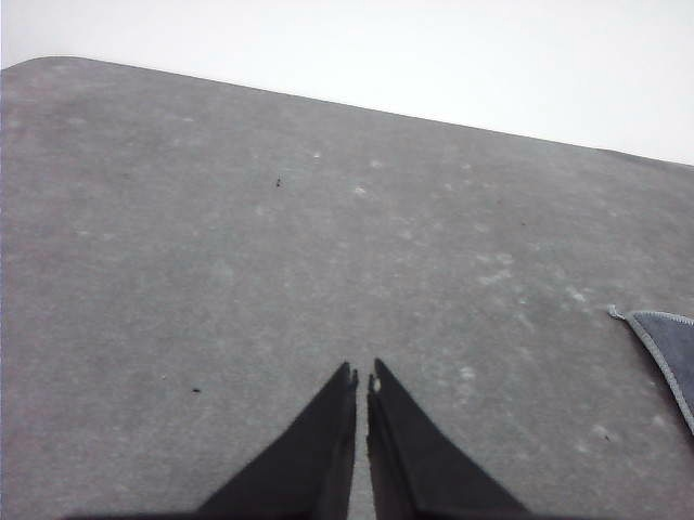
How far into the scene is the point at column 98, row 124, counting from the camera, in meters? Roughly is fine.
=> 0.50 meters
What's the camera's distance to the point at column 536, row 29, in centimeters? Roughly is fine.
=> 65 centimeters
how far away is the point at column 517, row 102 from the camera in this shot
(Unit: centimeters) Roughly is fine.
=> 70 centimeters
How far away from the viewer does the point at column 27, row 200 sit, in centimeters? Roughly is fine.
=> 36 centimeters
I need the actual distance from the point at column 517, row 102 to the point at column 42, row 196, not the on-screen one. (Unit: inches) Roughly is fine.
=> 23 inches
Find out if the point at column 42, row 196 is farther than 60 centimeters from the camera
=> No
